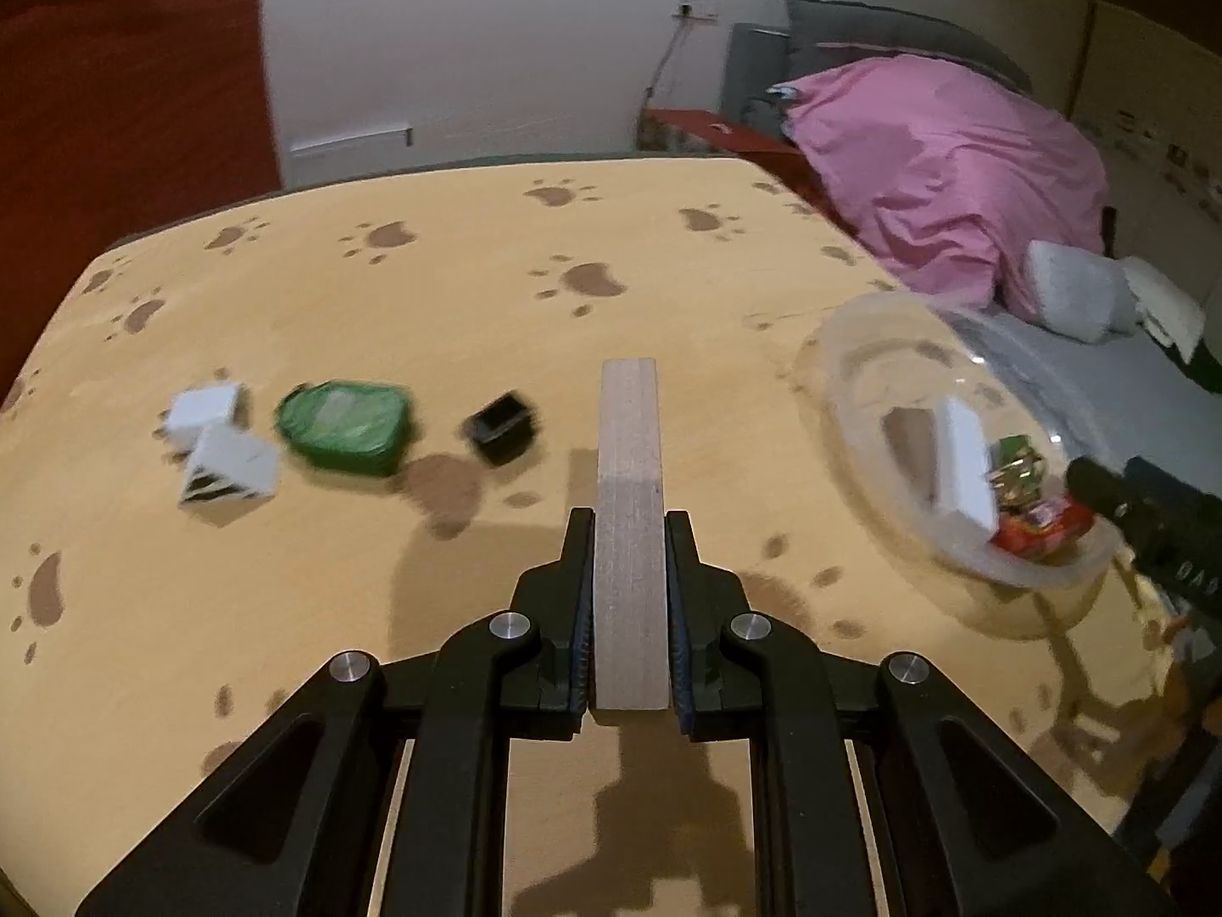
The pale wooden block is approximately 1.4 cm in width.
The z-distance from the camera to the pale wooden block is 9.0 cm.
